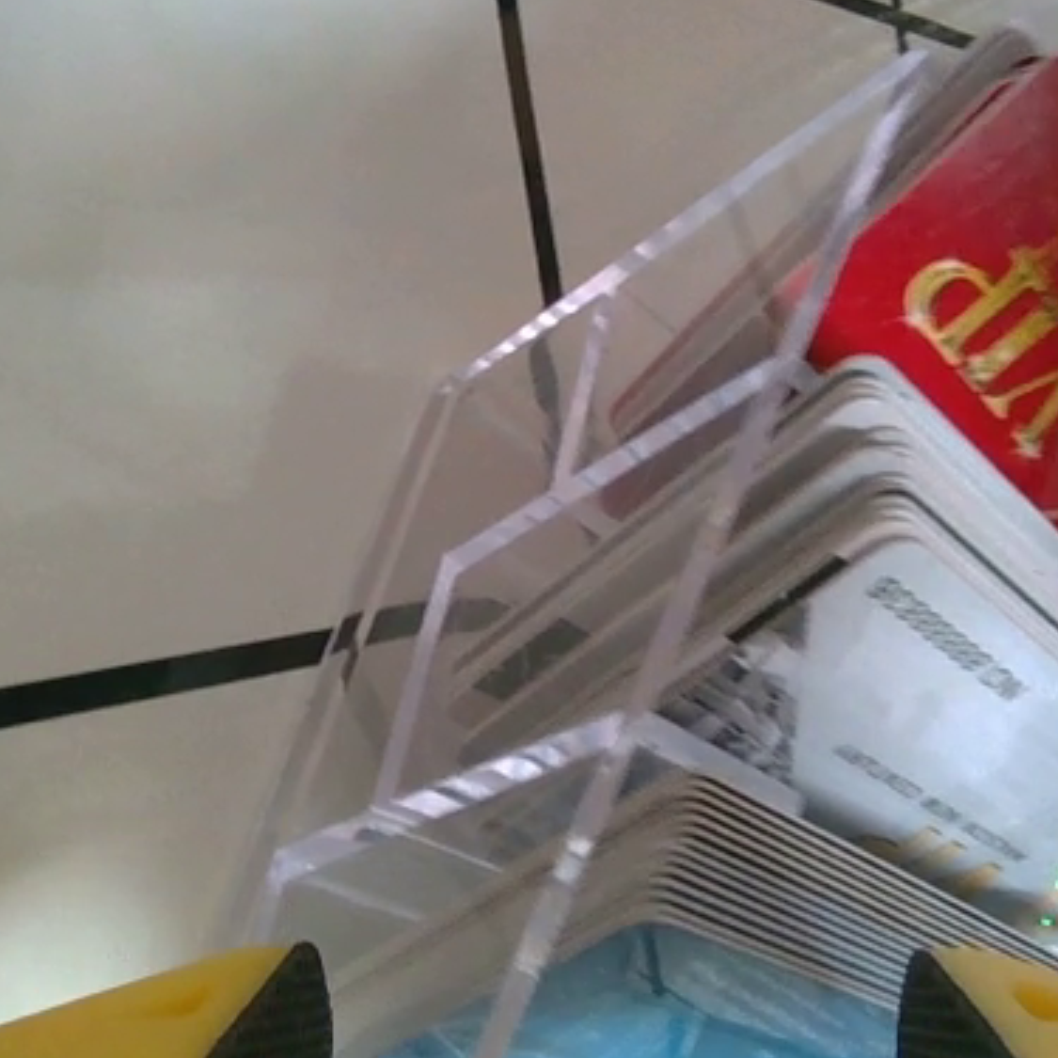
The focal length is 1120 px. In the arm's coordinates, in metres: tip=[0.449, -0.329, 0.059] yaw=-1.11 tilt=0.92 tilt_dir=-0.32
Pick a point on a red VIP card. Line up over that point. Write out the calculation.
Red VIP card: at (1028, 283)
Spot straight below the gripper: (615, 999)
Error right in the picture ≈ 0.029 m
Error up in the picture ≈ 0.064 m
Picture right, in the arm's axes = (cos(yaw), sin(yaw)) = (cos(-1.11), sin(-1.11)) = (0.445, -0.896)
Picture up, in the arm's axes = (-sin(yaw), cos(yaw)) = (0.896, 0.445)
Move = error right × picture right + error up × picture up = 0.029 × (0.445, -0.896) + 0.064 × (0.896, 0.445) = (0.070, 0.002) m
Target = tip + move = (0.449, -0.329) + (0.070, 0.002) = (0.519, -0.327) m
Distance to move = √(0.070² + 0.002²) = 0.070 m
Lined up already (within 0.02 m)? 0.070 ≥ 0.02, so no
